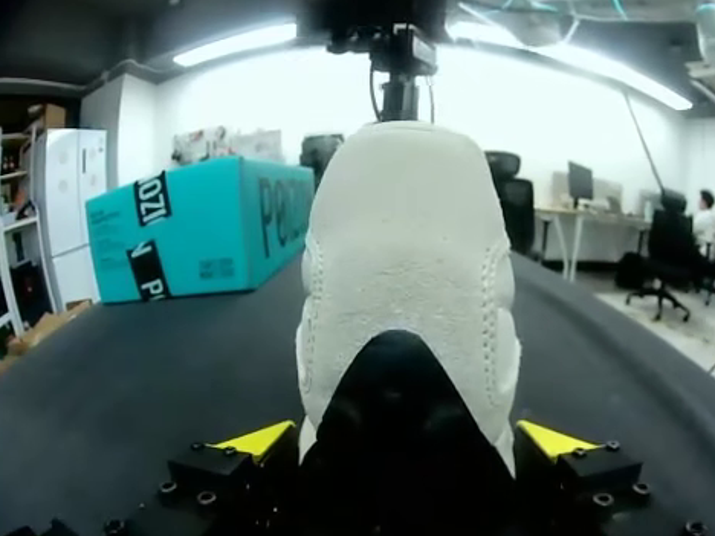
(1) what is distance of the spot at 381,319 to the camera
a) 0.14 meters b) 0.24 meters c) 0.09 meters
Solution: c)
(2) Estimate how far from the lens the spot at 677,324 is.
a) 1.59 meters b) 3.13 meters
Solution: a)
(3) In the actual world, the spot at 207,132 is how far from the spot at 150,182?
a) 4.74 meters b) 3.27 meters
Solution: b)
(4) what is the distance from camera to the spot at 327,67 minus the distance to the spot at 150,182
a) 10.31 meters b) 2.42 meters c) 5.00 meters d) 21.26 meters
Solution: b)
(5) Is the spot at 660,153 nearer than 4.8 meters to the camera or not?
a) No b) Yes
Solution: b)
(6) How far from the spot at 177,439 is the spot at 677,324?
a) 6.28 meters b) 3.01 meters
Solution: b)
